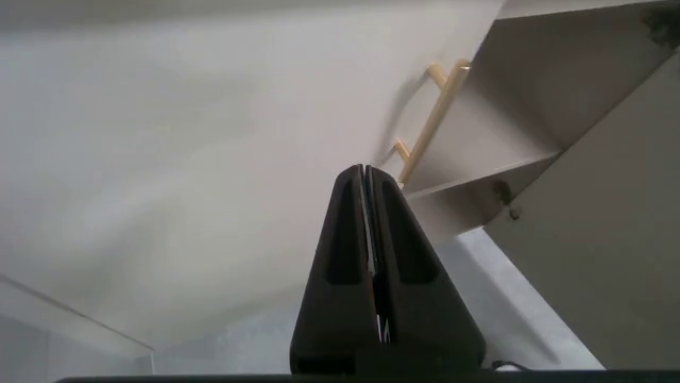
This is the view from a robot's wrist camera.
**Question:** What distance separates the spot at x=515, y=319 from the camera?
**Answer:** 0.844 m.

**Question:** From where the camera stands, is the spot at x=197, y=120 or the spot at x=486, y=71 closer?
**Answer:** The spot at x=197, y=120.

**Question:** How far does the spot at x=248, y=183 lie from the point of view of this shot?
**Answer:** 0.328 m.

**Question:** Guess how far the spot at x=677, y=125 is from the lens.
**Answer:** 0.491 m.

